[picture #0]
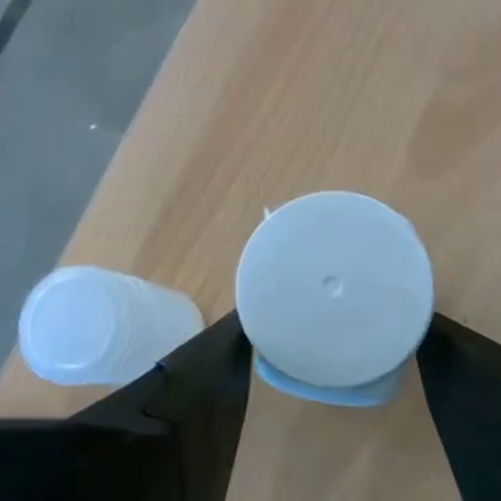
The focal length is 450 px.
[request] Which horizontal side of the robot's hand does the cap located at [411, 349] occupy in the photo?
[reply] Right.
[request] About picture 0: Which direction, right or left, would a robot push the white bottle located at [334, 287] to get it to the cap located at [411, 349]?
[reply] Right.
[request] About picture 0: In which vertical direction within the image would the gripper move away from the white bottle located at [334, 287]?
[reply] Down.
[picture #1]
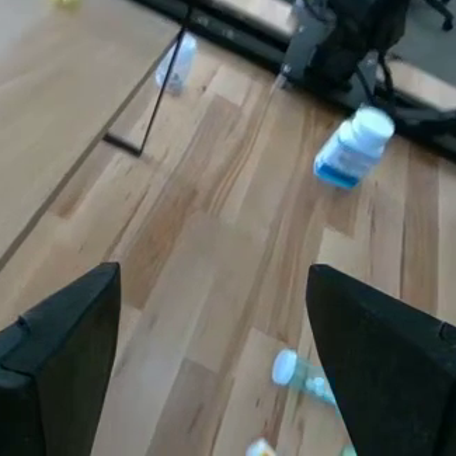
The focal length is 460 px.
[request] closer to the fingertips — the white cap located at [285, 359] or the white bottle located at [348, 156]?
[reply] The white cap.
